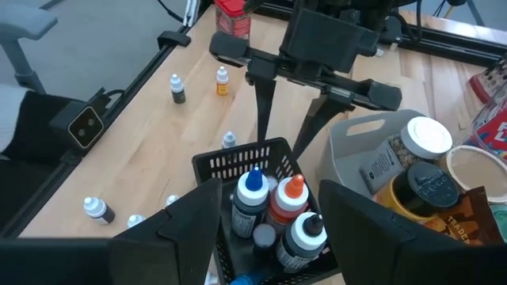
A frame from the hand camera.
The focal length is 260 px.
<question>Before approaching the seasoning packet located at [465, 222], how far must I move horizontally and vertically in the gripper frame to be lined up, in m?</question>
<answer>0.164 m to the right, then 0.077 m down</answer>
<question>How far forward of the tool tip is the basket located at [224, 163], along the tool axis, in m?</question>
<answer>0.188 m</answer>
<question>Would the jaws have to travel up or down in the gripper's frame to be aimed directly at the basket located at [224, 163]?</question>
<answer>down</answer>
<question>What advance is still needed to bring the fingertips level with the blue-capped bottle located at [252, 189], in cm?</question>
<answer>9.8 cm</answer>
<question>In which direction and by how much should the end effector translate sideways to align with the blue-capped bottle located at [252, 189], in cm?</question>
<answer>1.0 cm to the left</answer>
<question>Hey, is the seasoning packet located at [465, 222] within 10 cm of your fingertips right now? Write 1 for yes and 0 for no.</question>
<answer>0</answer>
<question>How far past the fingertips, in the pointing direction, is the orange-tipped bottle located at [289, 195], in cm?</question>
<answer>9.3 cm</answer>
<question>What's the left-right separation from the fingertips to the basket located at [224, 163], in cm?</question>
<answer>4.4 cm to the left</answer>
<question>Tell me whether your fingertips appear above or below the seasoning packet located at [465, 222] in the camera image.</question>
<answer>above</answer>
